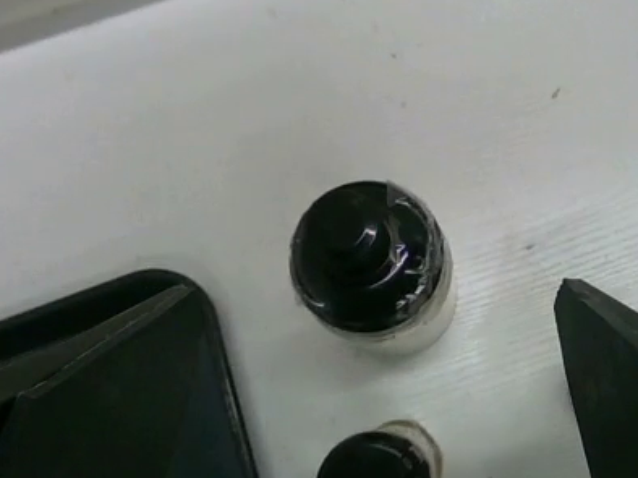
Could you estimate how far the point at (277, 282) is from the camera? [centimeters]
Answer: 35.6
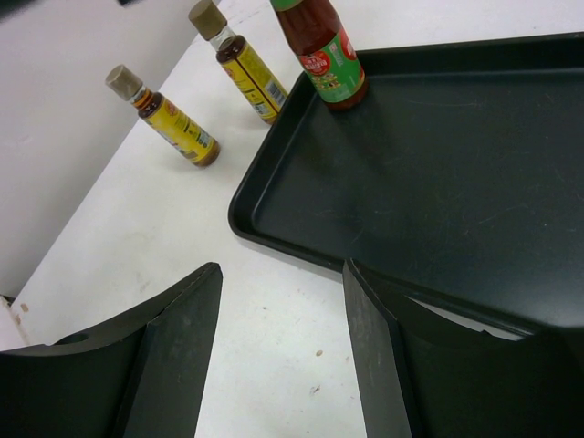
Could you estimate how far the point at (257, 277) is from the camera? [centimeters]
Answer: 35.6
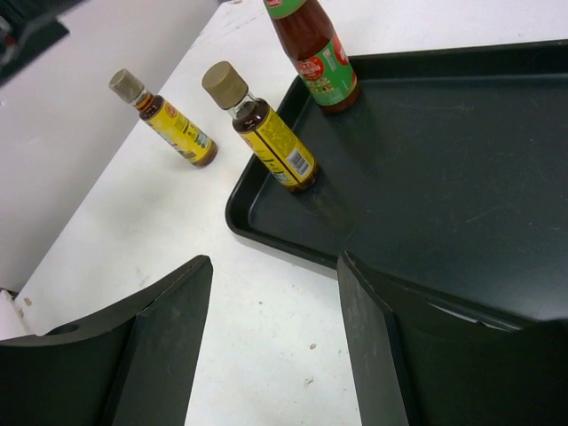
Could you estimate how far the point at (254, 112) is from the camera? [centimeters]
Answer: 29.4
